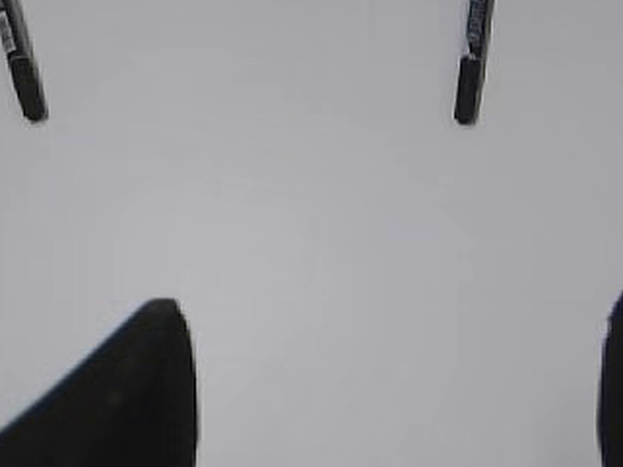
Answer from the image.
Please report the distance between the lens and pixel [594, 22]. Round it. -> Depth: 39 centimetres.
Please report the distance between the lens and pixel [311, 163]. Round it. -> Depth: 38 centimetres.
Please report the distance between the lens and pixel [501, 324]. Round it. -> Depth: 34 centimetres.
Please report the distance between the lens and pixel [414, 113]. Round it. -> Depth: 38 centimetres.
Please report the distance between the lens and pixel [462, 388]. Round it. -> Depth: 34 centimetres.
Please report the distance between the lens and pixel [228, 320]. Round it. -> Depth: 36 centimetres.
